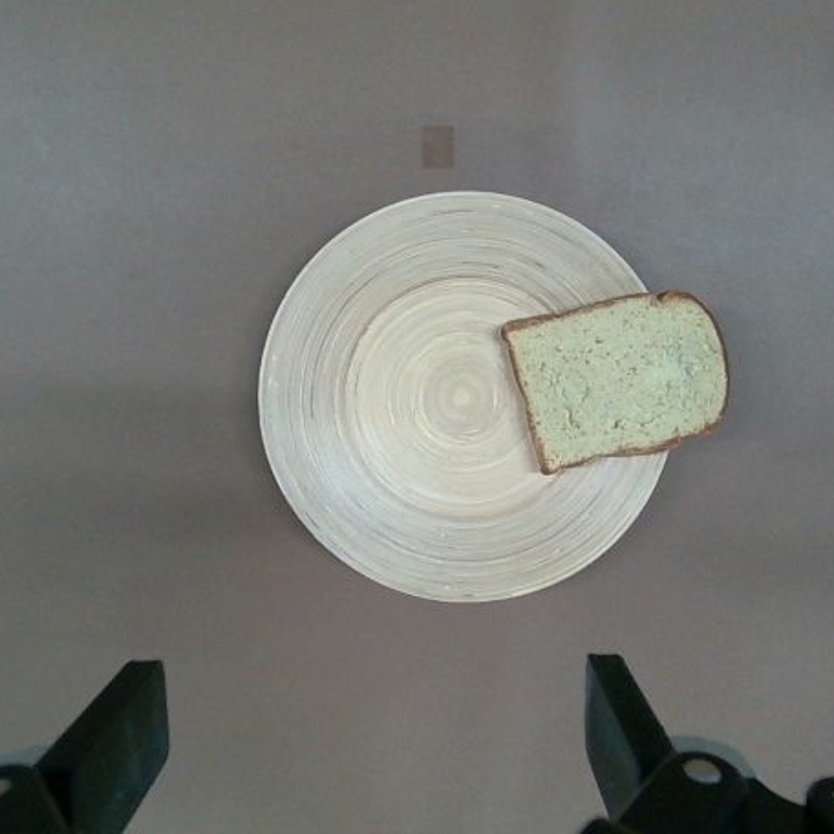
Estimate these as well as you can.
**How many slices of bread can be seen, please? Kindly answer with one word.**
One

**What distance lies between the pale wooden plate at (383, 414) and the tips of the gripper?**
About 38.4 cm.

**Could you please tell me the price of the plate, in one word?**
Unknown

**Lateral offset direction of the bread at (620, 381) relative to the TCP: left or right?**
Right.

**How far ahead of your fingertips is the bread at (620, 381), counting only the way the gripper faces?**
About 33.3 cm.

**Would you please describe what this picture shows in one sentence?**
A slice of bread rests partly over the right edge of a pale round plate on a plain grey surface, with two dark gripper fingers visible at the bottom corners.

